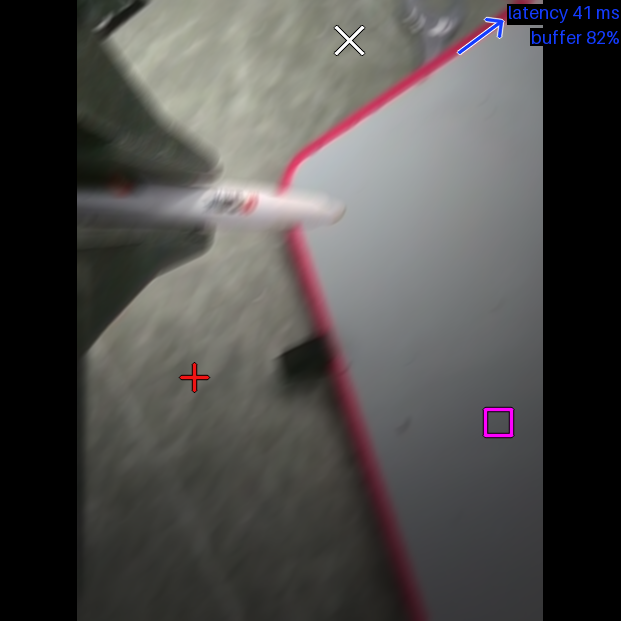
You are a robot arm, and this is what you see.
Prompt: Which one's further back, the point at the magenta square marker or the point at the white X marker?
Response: The point at the white X marker.

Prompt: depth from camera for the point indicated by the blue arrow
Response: 0.314 m.

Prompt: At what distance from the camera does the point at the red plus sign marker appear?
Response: 0.341 m.

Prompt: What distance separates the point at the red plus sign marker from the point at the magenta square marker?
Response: 0.152 m.

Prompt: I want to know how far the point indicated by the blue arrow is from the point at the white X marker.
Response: 0.154 m.

